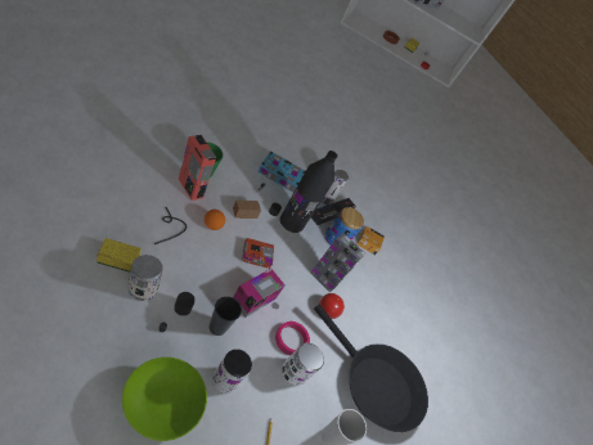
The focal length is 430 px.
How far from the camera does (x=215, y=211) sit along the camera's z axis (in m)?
1.28

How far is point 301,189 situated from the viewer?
1.31m

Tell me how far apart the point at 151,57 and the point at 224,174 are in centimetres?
63.6

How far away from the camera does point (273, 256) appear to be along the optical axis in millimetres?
1297

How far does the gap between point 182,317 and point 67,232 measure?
382 millimetres

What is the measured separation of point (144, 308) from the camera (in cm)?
106.9

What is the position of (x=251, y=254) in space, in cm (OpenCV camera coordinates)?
(-13.4, 9.4, 127.1)

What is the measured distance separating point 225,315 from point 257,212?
0.39 meters

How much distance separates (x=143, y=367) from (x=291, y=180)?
82.0 centimetres

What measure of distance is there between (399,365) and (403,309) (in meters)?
0.22

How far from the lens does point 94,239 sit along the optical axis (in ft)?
3.72

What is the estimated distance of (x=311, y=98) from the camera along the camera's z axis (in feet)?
6.50

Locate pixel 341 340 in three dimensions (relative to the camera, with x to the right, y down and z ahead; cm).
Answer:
(12.3, 32.4, 117.8)

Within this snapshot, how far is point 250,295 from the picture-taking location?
1118 mm

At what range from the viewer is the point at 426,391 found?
118.5 cm

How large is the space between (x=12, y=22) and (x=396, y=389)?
1.78m

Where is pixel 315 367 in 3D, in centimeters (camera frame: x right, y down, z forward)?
(4.7, 34.9, 102.7)

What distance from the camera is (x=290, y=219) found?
1392 millimetres
